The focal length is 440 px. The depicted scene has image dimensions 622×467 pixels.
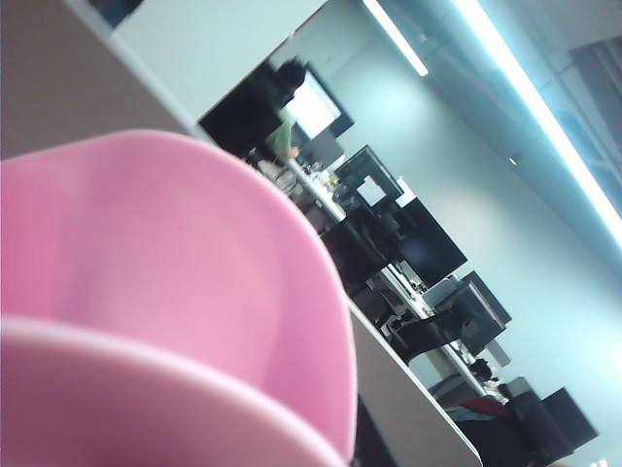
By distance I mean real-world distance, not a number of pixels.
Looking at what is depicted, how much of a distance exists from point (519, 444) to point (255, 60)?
9.212ft

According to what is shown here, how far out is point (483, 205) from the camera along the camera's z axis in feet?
17.007

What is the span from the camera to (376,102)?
5.370 meters

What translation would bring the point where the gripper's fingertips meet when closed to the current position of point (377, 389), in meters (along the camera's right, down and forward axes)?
(0.087, 0.163, 0.469)

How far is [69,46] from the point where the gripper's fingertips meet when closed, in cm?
50.2

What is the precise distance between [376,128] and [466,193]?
52.04 inches

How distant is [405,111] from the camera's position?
5.340 metres

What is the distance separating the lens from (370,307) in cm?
348.7

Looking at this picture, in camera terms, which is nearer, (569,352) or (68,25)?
(68,25)

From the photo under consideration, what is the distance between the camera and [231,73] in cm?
220.9

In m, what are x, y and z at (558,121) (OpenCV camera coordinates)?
(2.197, -1.008, 4.038)

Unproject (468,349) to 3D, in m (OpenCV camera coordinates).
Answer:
(1.331, 1.027, 3.878)

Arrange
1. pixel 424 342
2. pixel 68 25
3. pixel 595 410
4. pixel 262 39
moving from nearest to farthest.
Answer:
1. pixel 68 25
2. pixel 262 39
3. pixel 424 342
4. pixel 595 410

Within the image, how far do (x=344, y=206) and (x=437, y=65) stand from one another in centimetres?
254.2

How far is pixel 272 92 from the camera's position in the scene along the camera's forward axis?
2.792 m

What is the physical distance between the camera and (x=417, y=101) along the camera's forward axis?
17.481 feet

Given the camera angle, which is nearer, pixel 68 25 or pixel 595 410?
pixel 68 25

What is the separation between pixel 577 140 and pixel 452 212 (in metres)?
1.523

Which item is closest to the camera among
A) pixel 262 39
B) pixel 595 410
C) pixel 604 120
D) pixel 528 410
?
pixel 262 39

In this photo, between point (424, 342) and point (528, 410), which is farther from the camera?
point (424, 342)

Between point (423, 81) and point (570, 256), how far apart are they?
2626 millimetres

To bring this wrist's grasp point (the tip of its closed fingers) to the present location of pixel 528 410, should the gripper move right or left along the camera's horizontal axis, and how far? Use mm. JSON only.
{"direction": "right", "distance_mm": 1373}

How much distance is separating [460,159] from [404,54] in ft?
4.595

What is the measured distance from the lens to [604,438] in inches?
183.85

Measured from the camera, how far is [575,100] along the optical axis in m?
3.870

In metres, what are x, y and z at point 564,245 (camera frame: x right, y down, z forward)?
(2.789, 0.152, 5.007)

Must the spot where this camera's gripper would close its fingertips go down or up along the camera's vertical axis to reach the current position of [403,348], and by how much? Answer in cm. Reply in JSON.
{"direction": "down", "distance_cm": 83.7}
